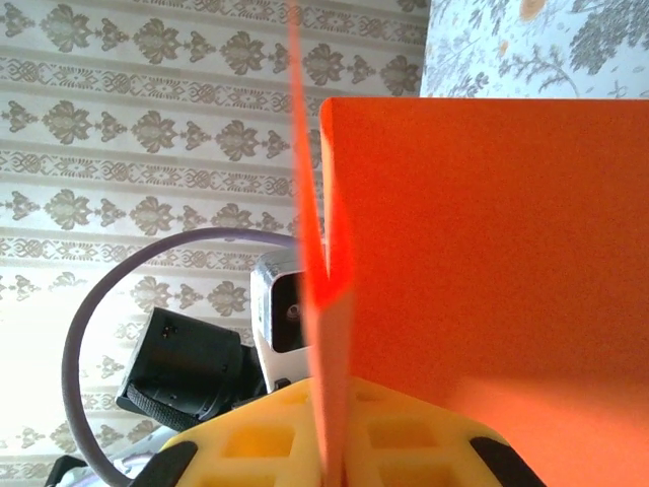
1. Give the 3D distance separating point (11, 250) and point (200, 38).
46.7 centimeters
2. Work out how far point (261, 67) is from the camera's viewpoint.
65.4 centimeters
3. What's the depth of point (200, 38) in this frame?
63.3 centimeters
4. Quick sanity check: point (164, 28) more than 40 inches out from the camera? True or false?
False
